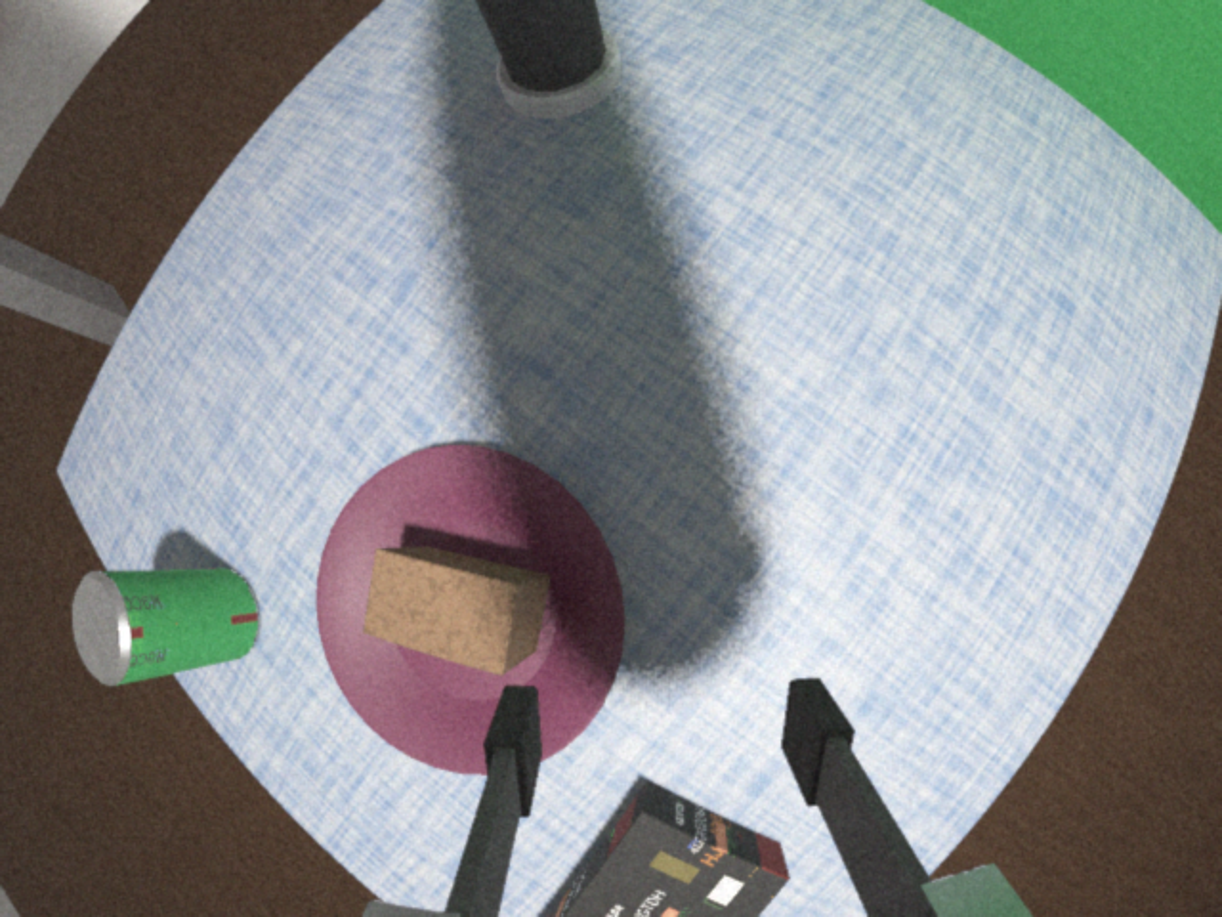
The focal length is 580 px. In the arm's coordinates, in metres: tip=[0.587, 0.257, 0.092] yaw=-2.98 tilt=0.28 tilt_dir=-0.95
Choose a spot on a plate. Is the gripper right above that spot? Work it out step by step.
Plate: pixel (487, 528)
Where the gripper would land: (679, 620)
Error right in the picture ≈ -0.106 m
Error up in the picture ≈ 0.050 m
Picture right, in the arm's axes = (cos(yaw), sin(yaw)) = (cos(-2.98), sin(-2.98)) = (-0.987, -0.161)
Picture up, in the arm's axes = (-sin(yaw), cos(yaw)) = (0.161, -0.987)
Move = error right · picture right + error up · picture up = -0.106 · (-0.987, -0.161) + 0.050 · (0.161, -0.987) = (0.113, -0.032) m
Target = tip + move = (0.587, 0.257) + (0.113, -0.032) = (0.700, 0.225) m
Length of the move = √(0.113² + (-0.032)²) = 0.117 m
Lined up (within 0.02 m)? 0.117 ≥ 0.02, so no
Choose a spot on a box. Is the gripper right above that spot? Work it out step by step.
Box: pixel (457, 606)
Where the gripper would land: (679, 620)
Error right in the picture ≈ -0.099 m
Error up in the picture ≈ 0.013 m
Picture right, in the arm's axes = (cos(yaw), sin(yaw)) = (cos(-2.98), sin(-2.98)) = (-0.987, -0.161)
Picture up, in the arm's axes = (-sin(yaw), cos(yaw)) = (0.161, -0.987)
Move = error right · picture right + error up · picture up = -0.099 · (-0.987, -0.161) + 0.013 · (0.161, -0.987) = (0.100, 0.003) m
Target = tip + move = (0.587, 0.257) + (0.100, 0.003) = (0.687, 0.260) m
Length of the move = √(0.100² + 0.003²) = 0.100 m
Lined up (within 0.02 m)? 0.100 ≥ 0.02, so no
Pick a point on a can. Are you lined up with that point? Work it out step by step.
Can: pixel (161, 621)
Where the gripper would land: (679, 620)
Error right in the picture ≈ -0.280 m
Error up in the picture ≈ -0.011 m
Picture right, in the arm's axes = (cos(yaw), sin(yaw)) = (cos(-2.98), sin(-2.98)) = (-0.987, -0.161)
Picture up, in the arm's axes = (-sin(yaw), cos(yaw)) = (0.161, -0.987)
Move = error right · picture right + error up · picture up = -0.280 · (-0.987, -0.161) + (-0.011) · (0.161, -0.987) = (0.275, 0.056) m
Target = tip + move = (0.587, 0.257) + (0.275, 0.056) = (0.862, 0.313) m
Length of the move = √(0.275² + 0.056²) = 0.281 m
Lined up (within 0.02 m)? 0.281 ≥ 0.02, so no
